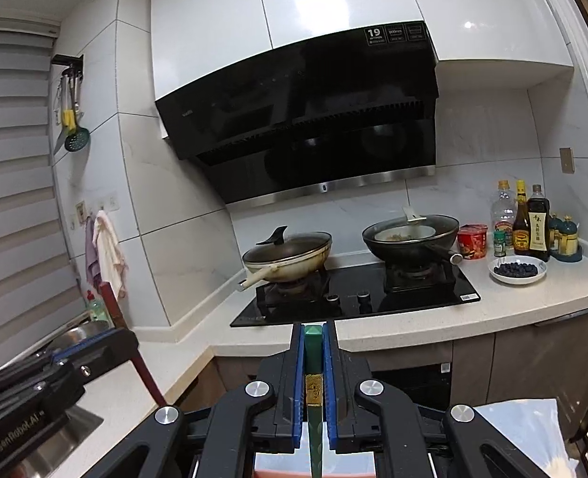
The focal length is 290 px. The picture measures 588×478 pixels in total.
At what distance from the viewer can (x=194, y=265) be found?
103.1cm

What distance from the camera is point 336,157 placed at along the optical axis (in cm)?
104.8

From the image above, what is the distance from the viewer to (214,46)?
785mm

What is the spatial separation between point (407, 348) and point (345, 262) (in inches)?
23.60

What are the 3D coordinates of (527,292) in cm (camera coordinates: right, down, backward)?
(64.1, 13.5, -60.9)

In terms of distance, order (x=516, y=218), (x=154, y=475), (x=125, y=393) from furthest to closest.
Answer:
(x=516, y=218), (x=125, y=393), (x=154, y=475)

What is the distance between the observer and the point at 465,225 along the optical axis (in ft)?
3.39

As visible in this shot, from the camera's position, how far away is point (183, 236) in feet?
3.27

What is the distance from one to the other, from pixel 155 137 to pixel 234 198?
447mm

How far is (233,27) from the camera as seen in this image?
2.479ft

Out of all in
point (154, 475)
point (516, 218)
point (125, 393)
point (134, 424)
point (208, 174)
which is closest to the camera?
point (154, 475)

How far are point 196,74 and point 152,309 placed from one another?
773mm

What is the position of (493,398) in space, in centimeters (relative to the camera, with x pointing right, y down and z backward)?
(57.9, 46.2, -61.6)

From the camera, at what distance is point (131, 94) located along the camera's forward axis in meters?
0.78

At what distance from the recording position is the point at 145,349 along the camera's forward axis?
32.73 inches

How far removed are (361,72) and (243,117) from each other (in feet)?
1.25

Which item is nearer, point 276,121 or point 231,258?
point 276,121

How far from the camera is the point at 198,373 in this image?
715 mm

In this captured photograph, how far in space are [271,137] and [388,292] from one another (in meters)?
0.64

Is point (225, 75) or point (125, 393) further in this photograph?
point (225, 75)

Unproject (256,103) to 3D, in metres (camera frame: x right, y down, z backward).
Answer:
(-0.118, -0.414, -0.826)

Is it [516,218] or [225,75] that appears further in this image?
[516,218]

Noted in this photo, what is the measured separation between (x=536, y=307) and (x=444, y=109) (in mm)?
835
